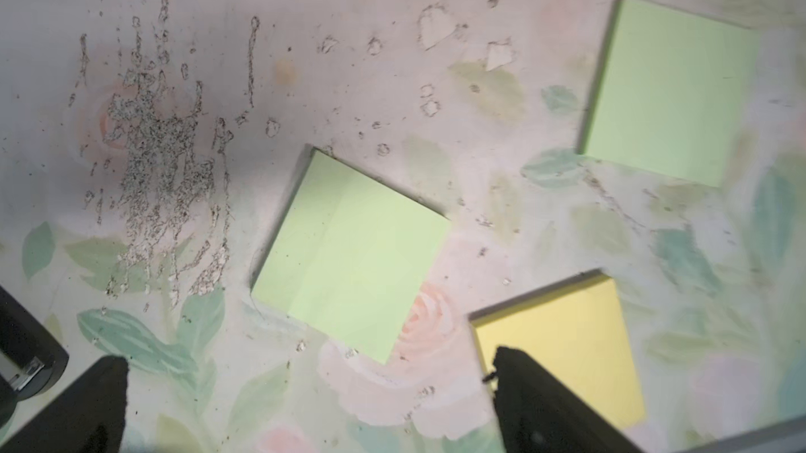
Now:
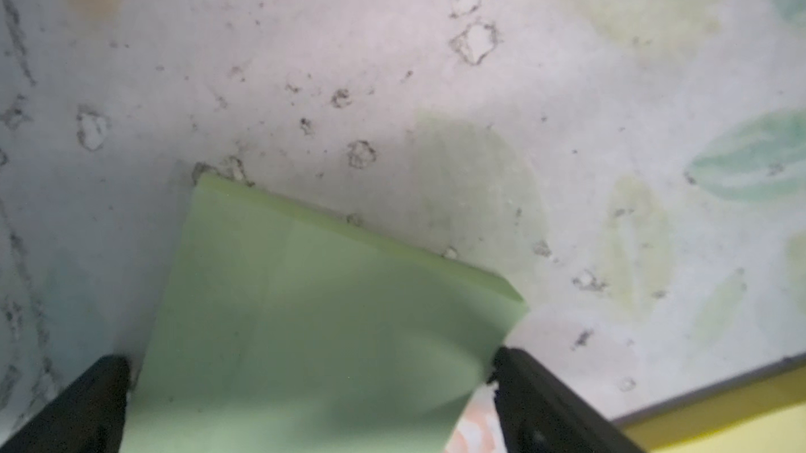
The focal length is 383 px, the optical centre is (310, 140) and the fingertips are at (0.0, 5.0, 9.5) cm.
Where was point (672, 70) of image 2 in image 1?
[509, 126]
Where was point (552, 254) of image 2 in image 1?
[465, 205]
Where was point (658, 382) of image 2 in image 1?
[521, 281]
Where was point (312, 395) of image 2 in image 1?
[355, 258]
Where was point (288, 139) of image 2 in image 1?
[353, 140]
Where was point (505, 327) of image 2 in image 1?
[445, 238]
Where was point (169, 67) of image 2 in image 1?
[308, 105]
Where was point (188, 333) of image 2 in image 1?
[302, 221]
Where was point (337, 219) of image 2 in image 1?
[371, 177]
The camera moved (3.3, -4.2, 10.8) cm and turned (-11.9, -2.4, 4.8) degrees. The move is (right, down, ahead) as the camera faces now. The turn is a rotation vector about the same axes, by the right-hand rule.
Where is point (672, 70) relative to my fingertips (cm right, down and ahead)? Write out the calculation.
Same point in image 1: (509, 126)
Lens distortion: small
With the camera's turn undone = (509, 126) rotated by (11.9, 2.4, -4.8) degrees = (532, 25)
Shift in x = 532 − 672 = -140 px
Pixels from centre = 532 − 310 = 222 px
Depth = (focal length × move right − pixels from centre × move ahead) ÷ shift = (383 × 3.3 − 222 × 10.8) ÷ (-140) = (1263.9 − 2397.6) ÷ (-140) = -1133.7 ÷ (-140) = 8.1 cm
Right of the camera = (x − centre x) × depth ÷ focal length = (672 − 310) × 8.1 ÷ 383 = 7.7 cm
Down from the camera = (y − centre y) × depth ÷ focal length = (70 − 140) × 8.1 ÷ 383 = -1.5 cm
Offset = (right, down, depth) − fingertips = (7.7, -1.5, 8.1) − (0.0, 5.0, 9.5) = (7.7, -6.5, -1.4) cm
Between the fingers? no
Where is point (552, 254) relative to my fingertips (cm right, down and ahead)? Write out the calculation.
Same point in image 1: (465, 205)
Lens distortion: small
With the camera's turn undone = (465, 205) rotated by (11.9, 2.4, -4.8) degrees = (484, 111)
Shift in y = 111 − 254 = -143 px
Pixels from centre = 111 − 140 = -29 px
Depth = (focal length × move down − pixels from centre × move ahead) ÷ shift = (383 × (-4.2) − (-29) × 10.8) ÷ (-143) = (-1608.6 − (-313.2)) ÷ (-143) = -1295.4 ÷ (-143) = 9.1 cm
Right of the camera ≈ 5.8 cm
Down from the camera ≈ 2.5 cm
Offset = (right, down, depth) − fingertips = (5.8, 2.5, 9.1) − (0.0, 5.0, 9.5) = (5.8, -2.5, -0.4) cm
Between the fingers? no
